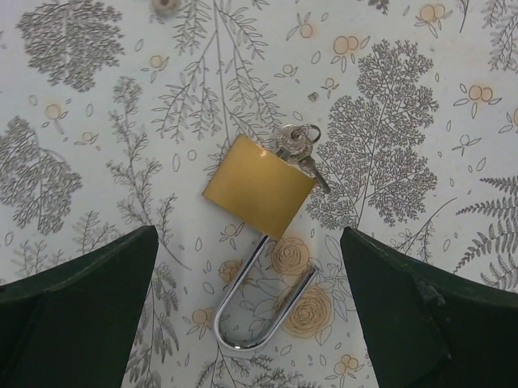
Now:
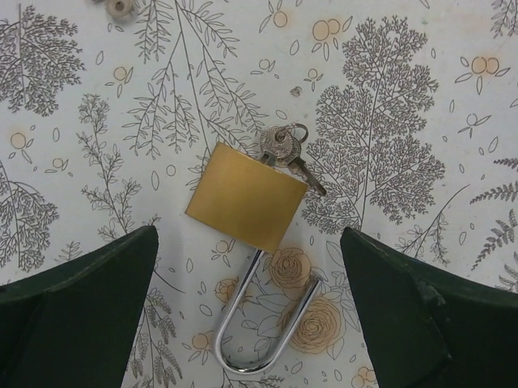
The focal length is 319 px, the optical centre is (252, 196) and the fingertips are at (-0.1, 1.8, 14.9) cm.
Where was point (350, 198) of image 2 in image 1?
[351, 198]
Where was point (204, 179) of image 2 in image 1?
[222, 166]
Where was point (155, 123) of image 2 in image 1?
[183, 110]
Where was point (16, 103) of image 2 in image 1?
[56, 76]
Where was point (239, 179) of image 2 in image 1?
[254, 170]
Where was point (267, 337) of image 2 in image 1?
[262, 318]
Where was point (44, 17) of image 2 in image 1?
[93, 2]
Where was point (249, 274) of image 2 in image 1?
[253, 258]
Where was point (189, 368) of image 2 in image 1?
[187, 341]
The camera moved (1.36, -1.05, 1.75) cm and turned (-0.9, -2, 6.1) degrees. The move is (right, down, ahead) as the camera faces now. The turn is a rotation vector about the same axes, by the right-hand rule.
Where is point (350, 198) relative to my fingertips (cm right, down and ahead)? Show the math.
Same point in image 1: (351, 198)
Lens distortion: small
Corrected for the turn = (351, 198) rotated by (0.9, 2, -6.1) degrees = (363, 182)
Parallax in y = 182 - 198 = -16 px
Pixels from centre = 182 - 196 = -14 px
Depth = (focal length · move down - pixels from centre · move ahead) / parallax = (319 · (-1.05) - (-14) · 1.75) / (-16) = (-334.95 - (-24.5)) / (-16) = -310.45 / (-16) = 19.4 cm
Right of the camera = (x - centre x) · depth / focal length = (350 - 252) · 19.4 / 319 = 6.0 cm
Down from the camera = (y - centre y) · depth / focal length = (198 - 196) · 19.4 / 319 = 0.1 cm
From the fingertips = (right, down, depth) - fingertips = (6.0, 0.1, 19.4) - (-0.1, 1.8, 14.9) = (6.1, -1.7, 4.5) cm
Would closing now pinch that exact spot? no
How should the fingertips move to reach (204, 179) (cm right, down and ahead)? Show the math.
Same point in image 1: (222, 166)
Lens distortion: small
Corrected for the turn = (222, 166) rotated by (0.9, 2, -6.1) degrees = (230, 164)
Parallax in x = 230 - 204 = 26 px
Pixels from centre = 230 - 252 = -22 px
Depth = (focal length · move right - pixels from centre · move ahead) / parallax = (319 · 1.36 - (-22) · 1.75) / 26 = (433.84 - (-38.5)) / 26 = 472.34 / 26 = 18.2 cm
Right of the camera = (x - centre x) · depth / focal length = (204 - 252) · 18.2 / 319 = -2.7 cm
Down from the camera = (y - centre y) · depth / focal length = (179 - 196) · 18.2 / 319 = -1.0 cm
From the fingertips = (right, down, depth) - fingertips = (-2.7, -1.0, 18.2) - (-0.1, 1.8, 14.9) = (-2.6, -2.8, 3.3) cm
Would closing now pinch that exact spot? no
